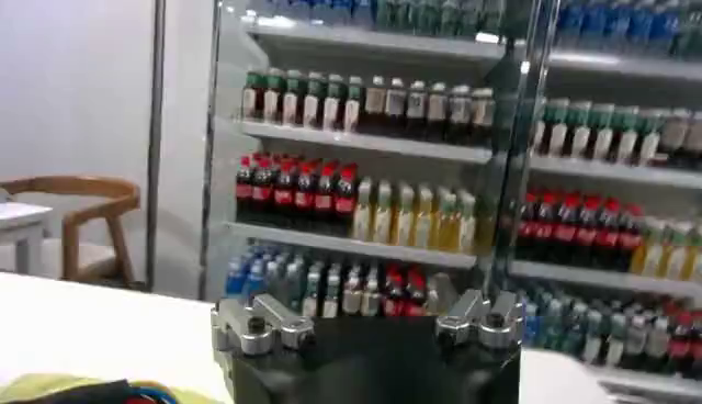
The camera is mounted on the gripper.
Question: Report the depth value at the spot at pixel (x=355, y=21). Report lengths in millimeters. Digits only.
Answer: 1236

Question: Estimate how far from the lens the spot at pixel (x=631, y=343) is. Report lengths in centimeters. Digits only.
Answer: 121.7

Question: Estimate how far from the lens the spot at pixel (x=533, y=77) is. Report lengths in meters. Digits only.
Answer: 1.050

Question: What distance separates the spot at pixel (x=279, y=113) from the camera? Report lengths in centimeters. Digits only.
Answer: 127.2

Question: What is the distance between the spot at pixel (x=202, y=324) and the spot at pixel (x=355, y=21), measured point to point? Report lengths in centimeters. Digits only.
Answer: 111.2

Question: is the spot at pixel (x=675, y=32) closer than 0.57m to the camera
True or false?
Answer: False.

